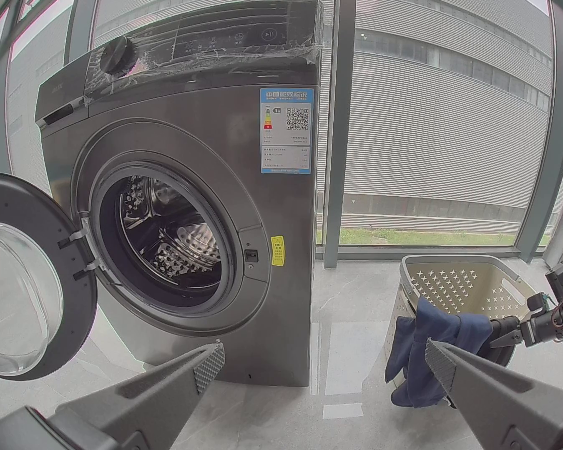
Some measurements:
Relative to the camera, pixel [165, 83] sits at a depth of 25.8 centimeters.
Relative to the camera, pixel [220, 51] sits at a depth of 22.9 centimeters.
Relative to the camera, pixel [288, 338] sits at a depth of 43.4 centimeters.
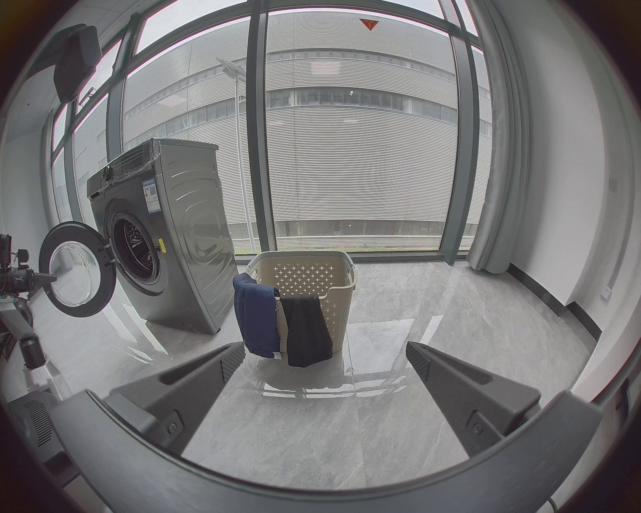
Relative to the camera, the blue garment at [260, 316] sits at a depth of 48.9 centimeters.
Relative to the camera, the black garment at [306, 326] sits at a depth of 50.6 centimeters.
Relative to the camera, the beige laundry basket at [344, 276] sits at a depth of 70.7 centimeters.
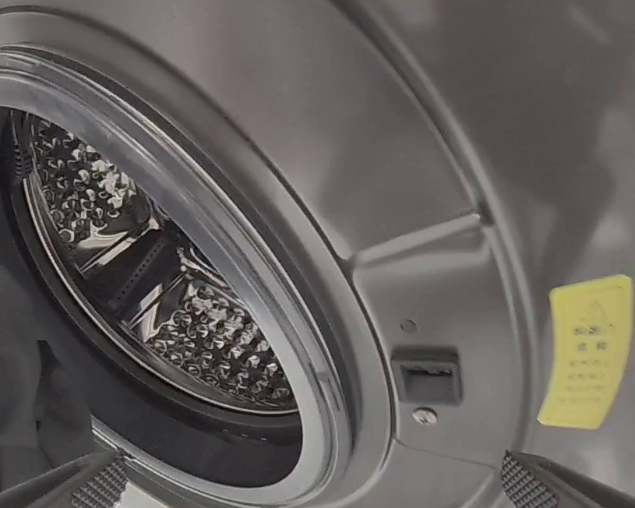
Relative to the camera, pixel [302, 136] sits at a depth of 10.1 centimeters.
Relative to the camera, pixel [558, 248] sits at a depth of 8.4 centimeters.
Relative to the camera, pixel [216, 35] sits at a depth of 9.4 centimeters.
